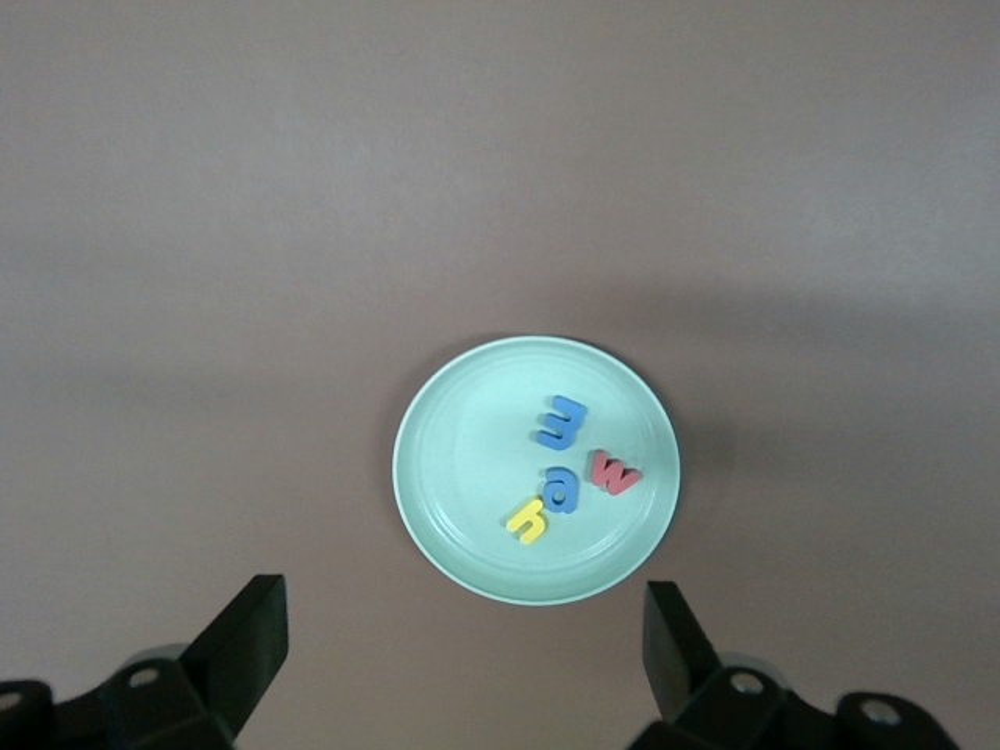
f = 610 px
how wide would u say the green plate at (471, 461) is
Use cm. Round it. Don't use digits.

Twenty centimetres

What depth would a depth sensor at the camera report for the green plate at (471, 461), in cm? Round it. Don't use digits.

Forty-four centimetres

